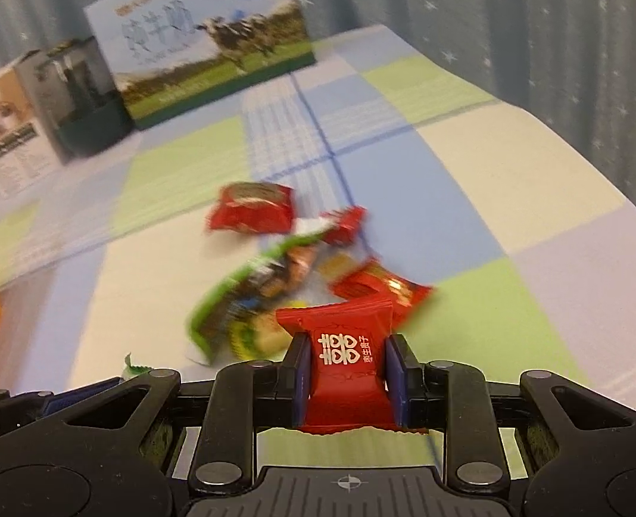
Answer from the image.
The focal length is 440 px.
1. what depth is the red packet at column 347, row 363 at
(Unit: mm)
134 millimeters.
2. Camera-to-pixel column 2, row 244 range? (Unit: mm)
475 millimeters.
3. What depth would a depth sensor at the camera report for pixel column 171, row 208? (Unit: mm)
395 millimeters.
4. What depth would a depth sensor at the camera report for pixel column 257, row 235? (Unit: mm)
328 millimeters.
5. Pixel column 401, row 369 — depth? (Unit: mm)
106 millimeters.
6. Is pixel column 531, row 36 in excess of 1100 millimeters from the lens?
No.
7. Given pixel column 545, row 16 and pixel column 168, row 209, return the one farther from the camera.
Pixel column 545, row 16.
